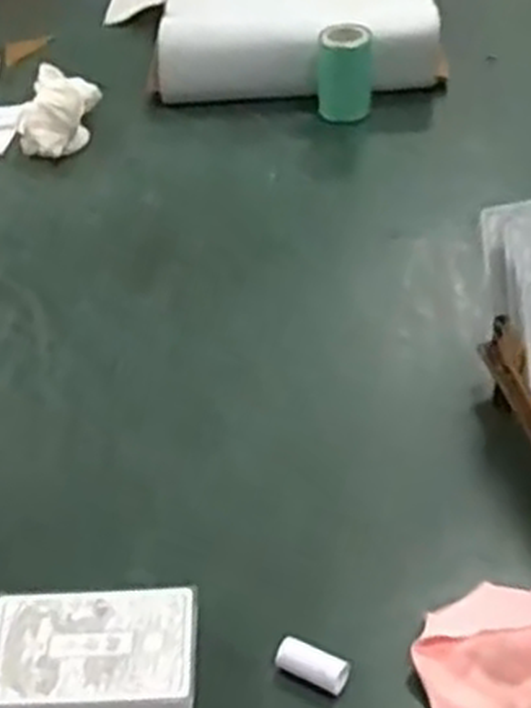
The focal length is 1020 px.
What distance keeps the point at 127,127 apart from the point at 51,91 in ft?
0.243

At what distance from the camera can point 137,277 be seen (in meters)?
0.678

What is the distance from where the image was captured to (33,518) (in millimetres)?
511

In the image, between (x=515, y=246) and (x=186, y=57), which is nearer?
(x=515, y=246)

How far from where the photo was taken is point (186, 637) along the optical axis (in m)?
0.421

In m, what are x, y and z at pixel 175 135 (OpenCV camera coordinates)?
(-0.072, -0.173, 0.819)

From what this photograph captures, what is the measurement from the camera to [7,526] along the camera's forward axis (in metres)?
0.508

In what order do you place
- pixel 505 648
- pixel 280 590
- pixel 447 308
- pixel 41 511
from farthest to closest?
1. pixel 447 308
2. pixel 41 511
3. pixel 280 590
4. pixel 505 648

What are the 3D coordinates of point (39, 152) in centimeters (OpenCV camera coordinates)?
(-17.0, -15.2, 77.2)

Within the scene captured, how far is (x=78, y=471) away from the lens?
538 millimetres

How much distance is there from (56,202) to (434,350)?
32.2cm

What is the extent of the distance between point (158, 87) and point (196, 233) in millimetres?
194

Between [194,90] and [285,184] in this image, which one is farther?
[194,90]

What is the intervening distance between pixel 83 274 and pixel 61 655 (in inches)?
12.63

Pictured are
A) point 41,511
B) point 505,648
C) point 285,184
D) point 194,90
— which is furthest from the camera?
point 194,90

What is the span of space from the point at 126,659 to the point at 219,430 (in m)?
0.171

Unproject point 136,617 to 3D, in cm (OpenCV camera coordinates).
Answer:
(-5.6, 11.3, 42.9)

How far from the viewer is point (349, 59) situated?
2.598 ft

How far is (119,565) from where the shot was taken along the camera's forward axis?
1.592 feet

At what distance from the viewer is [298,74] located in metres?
0.812

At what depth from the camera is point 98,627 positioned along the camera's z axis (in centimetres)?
42.7

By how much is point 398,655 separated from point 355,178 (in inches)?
16.22

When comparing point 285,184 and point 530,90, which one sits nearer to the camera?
point 285,184
